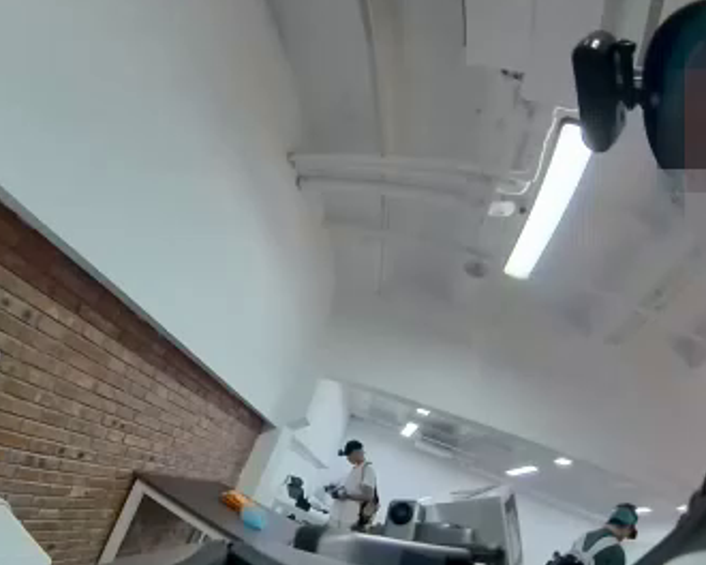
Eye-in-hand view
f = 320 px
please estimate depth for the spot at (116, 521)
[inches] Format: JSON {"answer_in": 40.3}
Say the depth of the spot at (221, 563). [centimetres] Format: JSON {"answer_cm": 6.7}
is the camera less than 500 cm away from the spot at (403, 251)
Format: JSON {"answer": true}
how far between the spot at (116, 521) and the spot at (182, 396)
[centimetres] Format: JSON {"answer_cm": 80.1}
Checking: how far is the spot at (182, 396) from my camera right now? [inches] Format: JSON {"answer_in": 60.1}
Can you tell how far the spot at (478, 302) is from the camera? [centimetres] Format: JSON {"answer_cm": 331.7}
